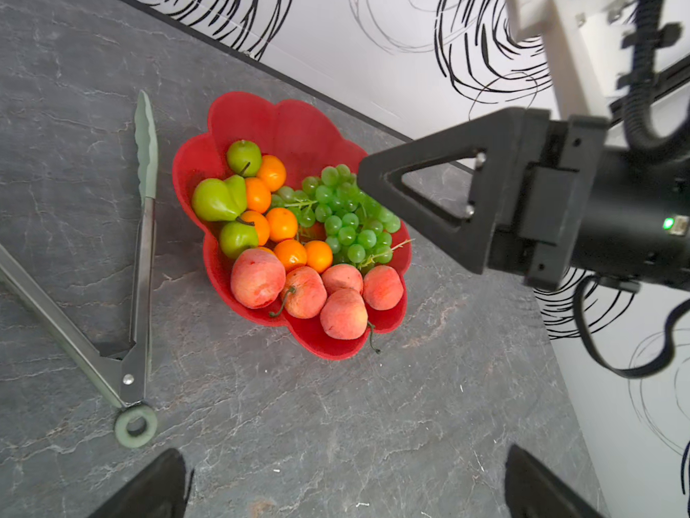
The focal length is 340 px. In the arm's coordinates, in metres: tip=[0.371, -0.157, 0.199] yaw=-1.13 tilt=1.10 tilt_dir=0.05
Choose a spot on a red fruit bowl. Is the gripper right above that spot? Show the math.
Red fruit bowl: pixel (294, 132)
Going straight down, the gripper lands at: (165, 470)
Gap right in the image ≈ 0.050 m
Gap up in the image ≈ 0.299 m
Image right, in the arm's axes = (cos(yaw), sin(yaw)) = (cos(-1.13), sin(-1.13)) = (0.427, -0.904)
Image up, in the arm's axes = (-sin(yaw), cos(yaw)) = (0.904, 0.427)
Move = gap right · image right + gap up · image up = 0.050 · (0.427, -0.904) + 0.299 · (0.904, 0.427) = (0.292, 0.082) m
New position = tip + move = (0.371, -0.157) + (0.292, 0.082) = (0.663, -0.075) m
Length of the move = √(0.292² + 0.082²) = 0.303 m
Lined up (within 0.02 m)? 0.303 ≥ 0.02, so no
